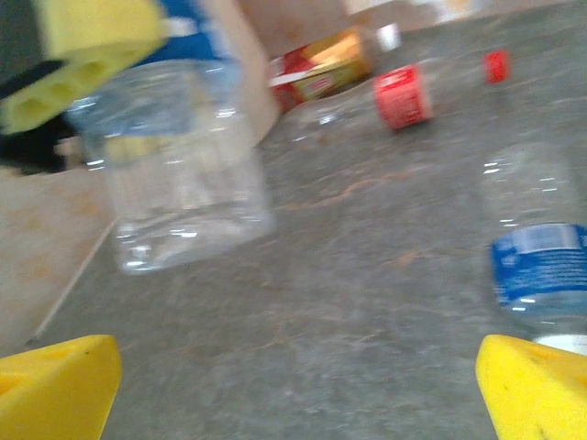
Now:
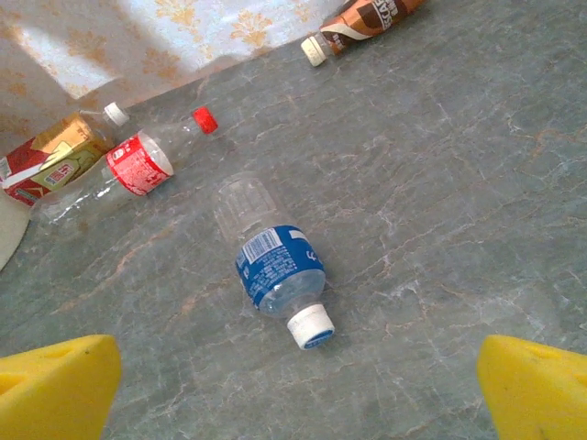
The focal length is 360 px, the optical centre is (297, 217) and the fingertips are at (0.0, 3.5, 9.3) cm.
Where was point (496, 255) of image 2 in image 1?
out of view
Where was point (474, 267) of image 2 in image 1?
out of view
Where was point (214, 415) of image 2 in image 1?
[401, 375]
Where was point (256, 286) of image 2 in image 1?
[520, 280]
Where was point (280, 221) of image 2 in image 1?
[579, 219]
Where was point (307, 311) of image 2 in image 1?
[578, 339]
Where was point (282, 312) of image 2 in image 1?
[534, 320]
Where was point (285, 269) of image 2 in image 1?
[573, 279]
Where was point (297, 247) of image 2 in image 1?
out of view
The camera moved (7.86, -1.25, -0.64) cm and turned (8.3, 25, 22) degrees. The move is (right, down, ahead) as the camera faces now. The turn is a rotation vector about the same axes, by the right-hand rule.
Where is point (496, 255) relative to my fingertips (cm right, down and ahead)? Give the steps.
Same point in image 1: out of view, so can't triangulate
Depth ≈ 27.9 cm
Right of the camera ≈ 15.6 cm
Down from the camera ≈ 3.0 cm
From the fingertips = (right, down, depth) − fingertips = (15.6, 3.0, 27.9) − (0.0, 3.5, 9.3) = (15.6, -0.5, 18.6) cm
Between the fingers? no
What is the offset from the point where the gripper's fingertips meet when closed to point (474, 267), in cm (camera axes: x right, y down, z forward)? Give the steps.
Same point in image 1: out of view, so can't triangulate
Depth ≈ 28.1 cm
Right of the camera ≈ 14.0 cm
Down from the camera ≈ 4.0 cm
From the fingertips = (right, down, depth) − fingertips = (14.0, 4.0, 28.1) − (0.0, 3.5, 9.3) = (14.0, 0.5, 18.8) cm
Between the fingers? no
